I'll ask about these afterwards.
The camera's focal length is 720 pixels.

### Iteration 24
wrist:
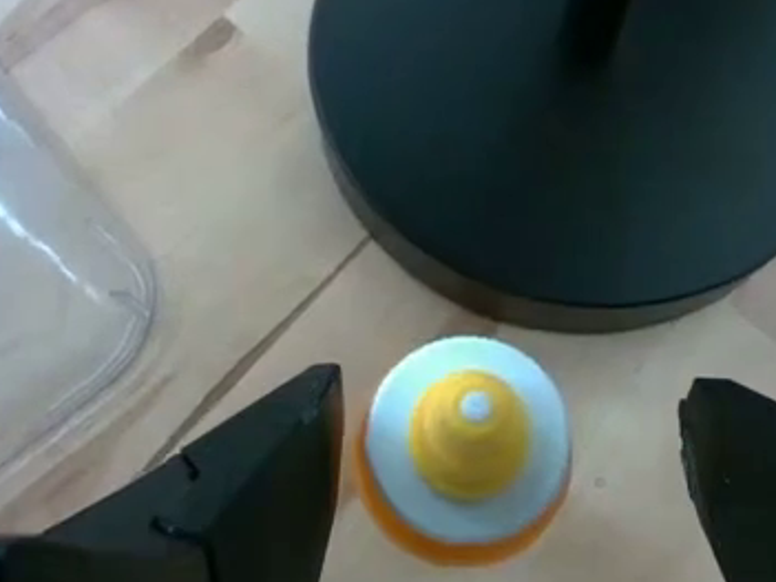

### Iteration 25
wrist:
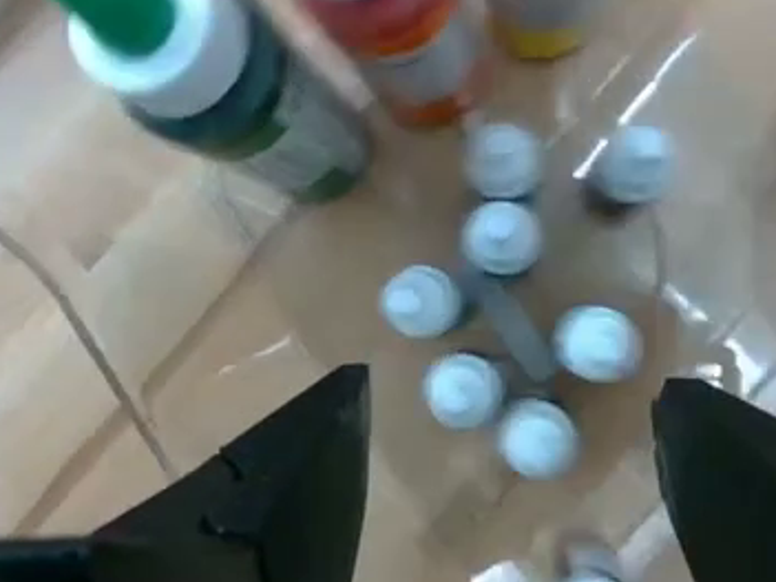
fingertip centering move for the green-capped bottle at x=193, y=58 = left 5.5 centimeters, then up 4.8 centimeters
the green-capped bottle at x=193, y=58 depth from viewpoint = 12.1 centimeters
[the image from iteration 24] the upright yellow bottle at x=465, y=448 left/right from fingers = left 0.9 centimeters
